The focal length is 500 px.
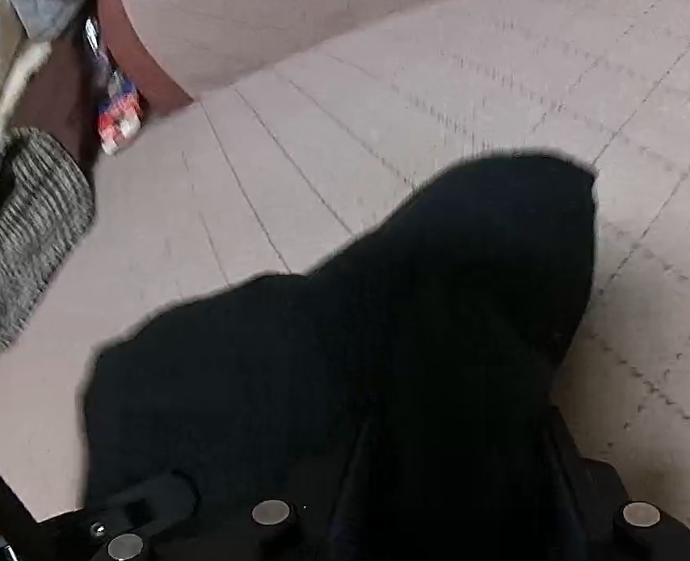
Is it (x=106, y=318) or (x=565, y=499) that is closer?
(x=565, y=499)

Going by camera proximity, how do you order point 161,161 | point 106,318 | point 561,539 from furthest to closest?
point 161,161, point 106,318, point 561,539

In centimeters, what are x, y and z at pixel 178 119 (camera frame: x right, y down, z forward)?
(-17.3, -15.9, 46.6)

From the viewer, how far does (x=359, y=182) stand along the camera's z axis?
0.825 feet

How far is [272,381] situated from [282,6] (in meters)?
0.338

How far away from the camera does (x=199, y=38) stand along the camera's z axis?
1.356 ft

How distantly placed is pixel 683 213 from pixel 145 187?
16.33 inches

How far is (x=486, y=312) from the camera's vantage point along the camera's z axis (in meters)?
0.124

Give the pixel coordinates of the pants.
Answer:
(392,347)

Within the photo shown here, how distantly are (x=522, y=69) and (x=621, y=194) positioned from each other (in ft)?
0.322

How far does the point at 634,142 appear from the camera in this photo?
0.556 ft

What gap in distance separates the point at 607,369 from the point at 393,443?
0.078 m

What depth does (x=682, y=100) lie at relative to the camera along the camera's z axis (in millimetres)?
163

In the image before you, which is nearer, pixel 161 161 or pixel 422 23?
pixel 422 23

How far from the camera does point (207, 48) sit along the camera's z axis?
1.386 ft

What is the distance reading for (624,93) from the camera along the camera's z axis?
0.182m

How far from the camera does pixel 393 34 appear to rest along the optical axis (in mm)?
313

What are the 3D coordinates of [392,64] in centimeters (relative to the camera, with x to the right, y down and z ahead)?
(2.5, -13.6, 29.2)
